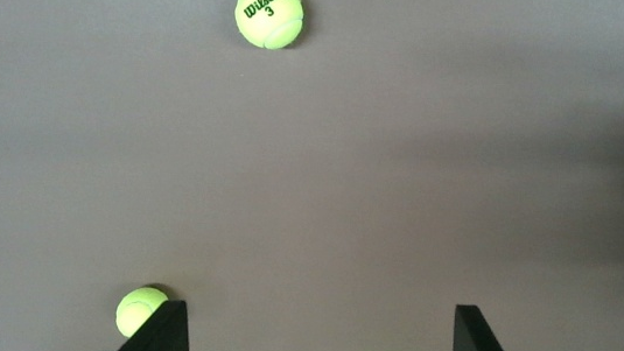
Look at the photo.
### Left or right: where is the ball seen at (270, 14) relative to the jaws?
left

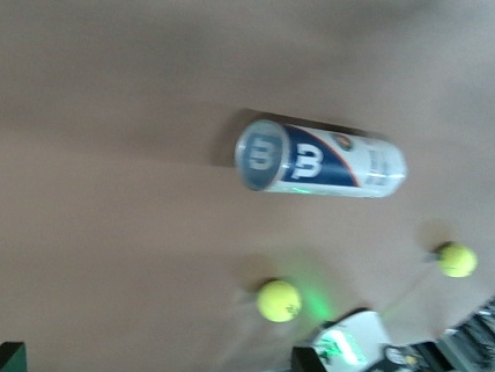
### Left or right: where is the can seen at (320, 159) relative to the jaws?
right

